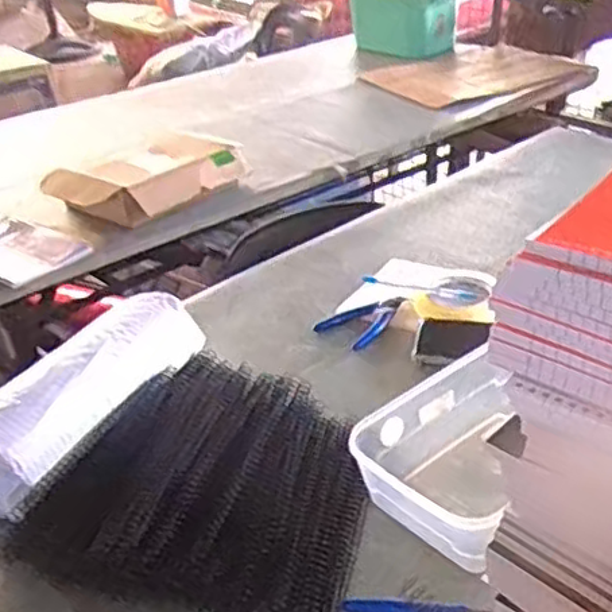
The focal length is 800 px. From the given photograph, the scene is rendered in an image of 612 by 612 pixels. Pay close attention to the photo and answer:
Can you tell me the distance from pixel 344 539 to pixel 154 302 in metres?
0.355

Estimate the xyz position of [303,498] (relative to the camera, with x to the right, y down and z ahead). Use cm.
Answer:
(0.0, 16.1, 66.0)

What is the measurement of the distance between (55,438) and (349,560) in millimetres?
286

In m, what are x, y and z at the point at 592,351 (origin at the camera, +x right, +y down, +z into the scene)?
(0.117, 0.018, 0.311)

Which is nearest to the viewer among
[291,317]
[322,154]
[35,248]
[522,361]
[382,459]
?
[522,361]

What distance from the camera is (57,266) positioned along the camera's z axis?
1.520 metres

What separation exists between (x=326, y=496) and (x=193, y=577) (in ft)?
0.410

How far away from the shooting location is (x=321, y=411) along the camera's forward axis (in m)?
0.741

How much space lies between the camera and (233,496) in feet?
2.144

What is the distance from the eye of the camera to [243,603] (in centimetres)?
59.1

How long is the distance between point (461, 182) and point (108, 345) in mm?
697

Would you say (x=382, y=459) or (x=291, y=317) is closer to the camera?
(x=382, y=459)

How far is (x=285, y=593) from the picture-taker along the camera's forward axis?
0.592 m

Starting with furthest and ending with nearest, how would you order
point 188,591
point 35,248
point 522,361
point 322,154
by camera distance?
1. point 322,154
2. point 35,248
3. point 188,591
4. point 522,361

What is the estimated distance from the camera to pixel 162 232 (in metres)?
1.643

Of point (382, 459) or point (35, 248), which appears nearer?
point (382, 459)

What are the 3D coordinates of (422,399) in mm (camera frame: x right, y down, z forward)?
(106, 85, 708)

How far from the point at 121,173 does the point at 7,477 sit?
3.872 feet

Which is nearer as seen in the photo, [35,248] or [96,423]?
[96,423]

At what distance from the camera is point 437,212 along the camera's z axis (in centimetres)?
118.1

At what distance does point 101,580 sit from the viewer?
0.625m

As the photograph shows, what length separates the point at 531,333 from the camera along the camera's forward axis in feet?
1.088

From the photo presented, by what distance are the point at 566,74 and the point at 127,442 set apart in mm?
2009
